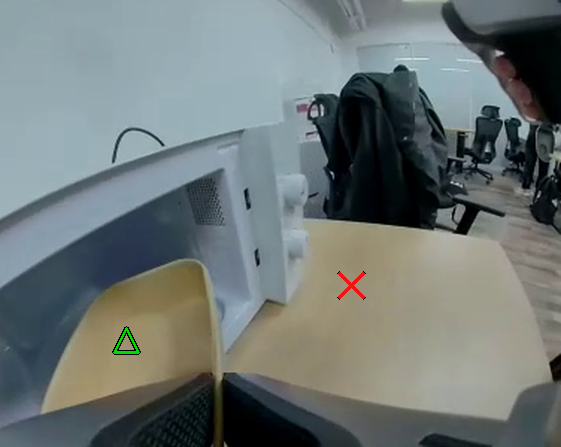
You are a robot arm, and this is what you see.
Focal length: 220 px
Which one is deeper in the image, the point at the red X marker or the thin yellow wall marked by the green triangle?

The point at the red X marker

